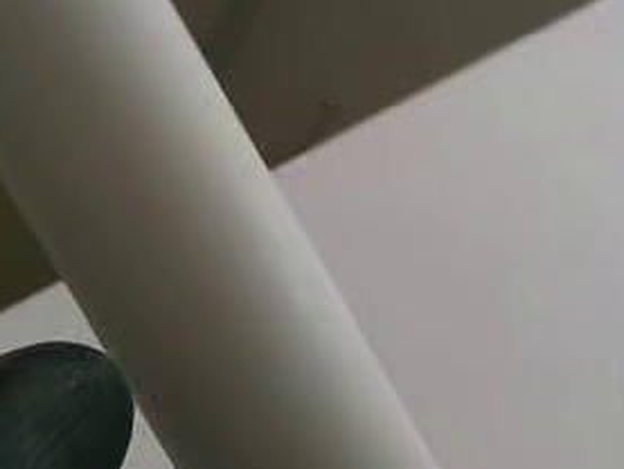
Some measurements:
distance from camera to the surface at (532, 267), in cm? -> Around 77.7 centimetres.
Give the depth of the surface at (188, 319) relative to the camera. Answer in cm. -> Looks like 10.0 centimetres.
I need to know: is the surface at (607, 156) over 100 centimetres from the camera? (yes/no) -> no
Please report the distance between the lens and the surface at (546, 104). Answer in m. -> Estimated at 0.838 metres.
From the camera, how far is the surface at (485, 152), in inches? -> The camera is 31.9 inches from the surface at (485, 152).
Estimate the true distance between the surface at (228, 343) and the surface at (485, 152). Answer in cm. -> Straight line: 73.4 centimetres.
